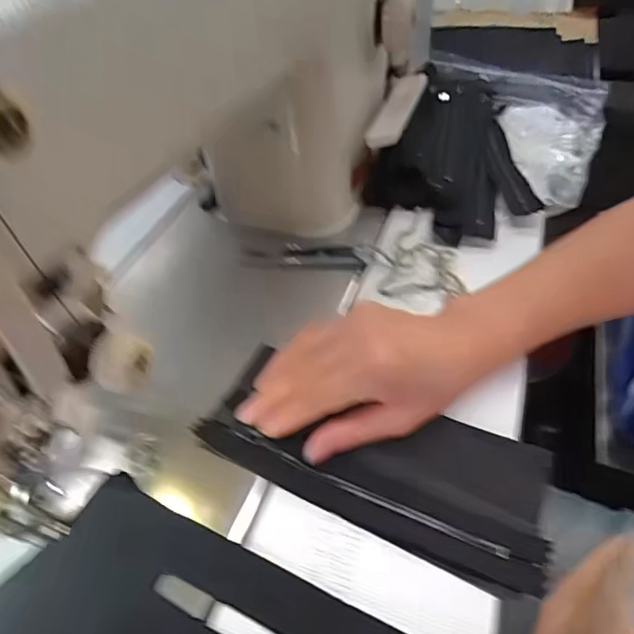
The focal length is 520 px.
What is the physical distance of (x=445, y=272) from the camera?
1.230ft

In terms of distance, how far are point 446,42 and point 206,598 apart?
0.59m

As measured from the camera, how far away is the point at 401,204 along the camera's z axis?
0.44 meters

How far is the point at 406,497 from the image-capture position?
26.4cm

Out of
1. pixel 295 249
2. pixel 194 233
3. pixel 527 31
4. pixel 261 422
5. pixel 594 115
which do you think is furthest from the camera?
pixel 527 31

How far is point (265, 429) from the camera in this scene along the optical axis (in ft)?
0.96

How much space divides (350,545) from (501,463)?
91 millimetres

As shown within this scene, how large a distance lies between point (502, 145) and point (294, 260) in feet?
0.78

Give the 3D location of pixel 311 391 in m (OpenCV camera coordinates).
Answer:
(-0.003, 0.040, 0.279)

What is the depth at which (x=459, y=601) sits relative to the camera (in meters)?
0.24

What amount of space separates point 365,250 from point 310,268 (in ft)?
0.15

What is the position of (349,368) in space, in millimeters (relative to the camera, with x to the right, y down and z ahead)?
(17, 27, 268)

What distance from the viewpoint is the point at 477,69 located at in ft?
1.78

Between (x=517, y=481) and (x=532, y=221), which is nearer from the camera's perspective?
(x=517, y=481)

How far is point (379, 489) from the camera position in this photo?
26.9 cm

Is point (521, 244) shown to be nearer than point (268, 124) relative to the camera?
No

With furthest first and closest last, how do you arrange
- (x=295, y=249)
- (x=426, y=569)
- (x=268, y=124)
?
(x=295, y=249), (x=268, y=124), (x=426, y=569)

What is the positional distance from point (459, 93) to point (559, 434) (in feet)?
1.64

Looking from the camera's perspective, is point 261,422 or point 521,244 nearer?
point 261,422

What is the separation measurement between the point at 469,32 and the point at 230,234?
39.4cm

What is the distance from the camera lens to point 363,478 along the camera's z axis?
27.2 cm

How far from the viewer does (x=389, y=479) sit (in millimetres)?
271

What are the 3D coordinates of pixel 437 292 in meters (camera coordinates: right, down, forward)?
(0.086, -0.017, 0.367)
